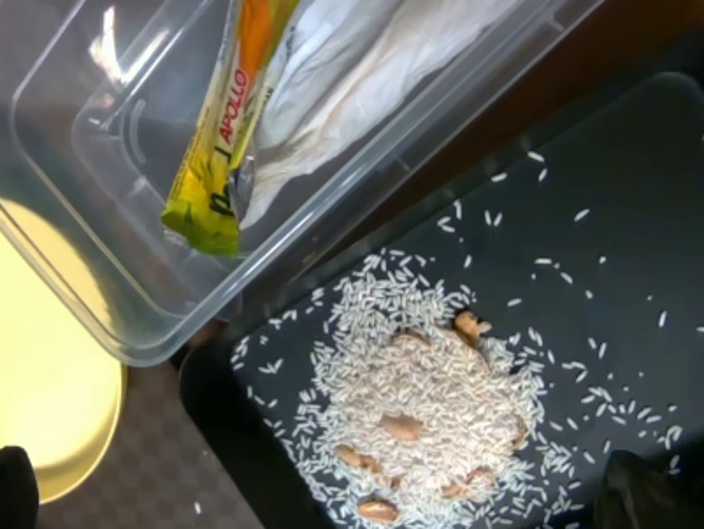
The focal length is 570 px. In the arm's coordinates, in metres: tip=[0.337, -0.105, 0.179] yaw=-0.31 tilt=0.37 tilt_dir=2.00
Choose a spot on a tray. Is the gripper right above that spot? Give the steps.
Tray: pixel (694, 197)
Going straight down, the gripper lands at: (409, 304)
Gap right in the image ≈ 0.116 m
Gap up in the image ≈ 0.051 m
Image right, in the arm's axes = (cos(yaw), sin(yaw)) = (cos(-0.31), sin(-0.31)) = (0.952, -0.305)
Image up, in the arm's axes = (-sin(yaw), cos(yaw)) = (0.305, 0.952)
Move = gap right × image right + gap up × image up = 0.116 × (0.952, -0.305) + 0.051 × (0.305, 0.952) = (0.126, 0.013) m
New position = tip + move = (0.337, -0.105) + (0.126, 0.013) = (0.463, -0.092) m
Length of the move = √(0.126² + 0.013²) = 0.127 m
Lined up (within 0.02 m)? 0.127 ≥ 0.02, so no
